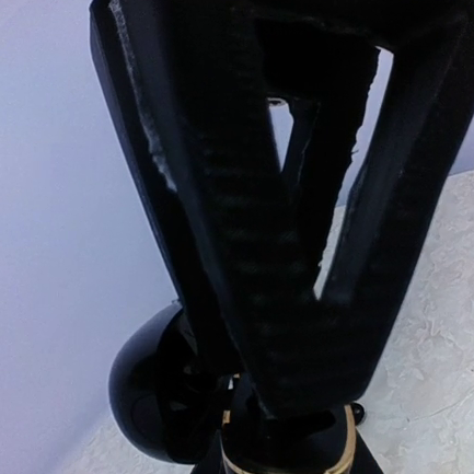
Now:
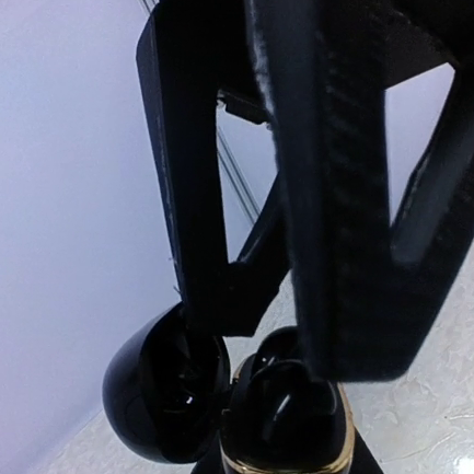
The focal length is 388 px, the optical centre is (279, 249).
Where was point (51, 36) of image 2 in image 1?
[41, 29]
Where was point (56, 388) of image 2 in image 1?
[82, 375]
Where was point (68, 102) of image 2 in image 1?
[65, 91]
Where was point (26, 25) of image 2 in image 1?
[14, 22]
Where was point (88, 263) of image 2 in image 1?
[102, 247]
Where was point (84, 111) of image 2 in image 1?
[83, 98]
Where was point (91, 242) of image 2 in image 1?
[103, 226]
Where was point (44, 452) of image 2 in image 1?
[76, 441]
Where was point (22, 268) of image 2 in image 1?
[37, 260]
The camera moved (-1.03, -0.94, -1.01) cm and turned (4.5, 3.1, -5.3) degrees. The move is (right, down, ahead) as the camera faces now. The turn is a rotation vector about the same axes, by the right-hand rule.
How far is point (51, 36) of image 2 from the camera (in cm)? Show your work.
Match in image 1: (41, 29)
Lens distortion: too large to triangulate
Estimated depth ≈ 63.1 cm
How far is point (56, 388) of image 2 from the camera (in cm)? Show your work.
Match in image 1: (82, 375)
Lens distortion: too large to triangulate
Estimated depth ≈ 57.3 cm
